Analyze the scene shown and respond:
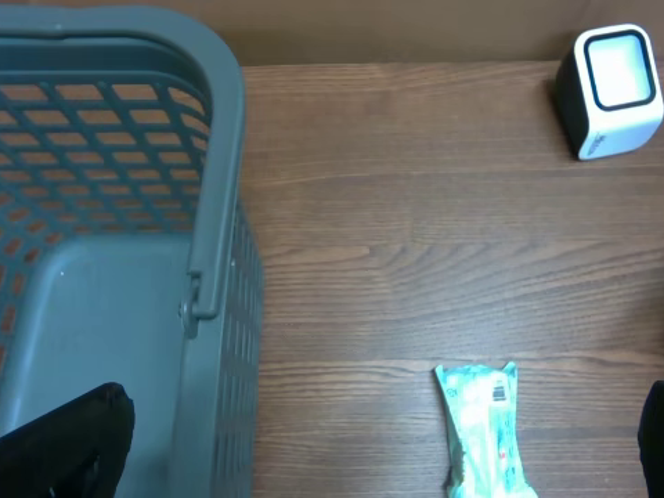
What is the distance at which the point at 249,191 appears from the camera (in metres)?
0.529

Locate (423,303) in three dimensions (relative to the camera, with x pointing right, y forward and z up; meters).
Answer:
(0.097, 0.468, -0.057)

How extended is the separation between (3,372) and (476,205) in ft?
1.665

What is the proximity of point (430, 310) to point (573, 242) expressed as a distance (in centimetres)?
17.9

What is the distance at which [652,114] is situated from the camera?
45.5cm

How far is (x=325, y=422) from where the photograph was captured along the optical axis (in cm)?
43.7

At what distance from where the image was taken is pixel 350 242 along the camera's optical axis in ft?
1.633

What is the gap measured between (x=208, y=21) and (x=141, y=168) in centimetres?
28.5

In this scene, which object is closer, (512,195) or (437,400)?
(437,400)

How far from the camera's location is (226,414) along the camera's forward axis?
28.1 cm

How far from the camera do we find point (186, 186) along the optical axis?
397 millimetres

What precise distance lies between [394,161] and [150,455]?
397 mm

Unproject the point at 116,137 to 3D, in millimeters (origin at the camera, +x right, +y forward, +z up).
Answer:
(-169, 369, 88)

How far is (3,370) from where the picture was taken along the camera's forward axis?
1.489 feet

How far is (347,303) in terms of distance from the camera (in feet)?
1.557

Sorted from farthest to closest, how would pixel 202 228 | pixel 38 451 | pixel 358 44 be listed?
pixel 358 44 → pixel 202 228 → pixel 38 451

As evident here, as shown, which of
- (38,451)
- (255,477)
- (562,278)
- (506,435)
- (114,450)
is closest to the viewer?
(38,451)

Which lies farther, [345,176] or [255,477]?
[345,176]

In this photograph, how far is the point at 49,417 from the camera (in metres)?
0.080

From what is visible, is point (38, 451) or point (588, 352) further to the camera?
point (588, 352)

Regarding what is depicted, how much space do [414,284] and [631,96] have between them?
1.024ft

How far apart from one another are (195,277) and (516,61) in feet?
1.758

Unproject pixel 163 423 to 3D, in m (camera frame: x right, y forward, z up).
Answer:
(-0.160, 0.445, -0.168)
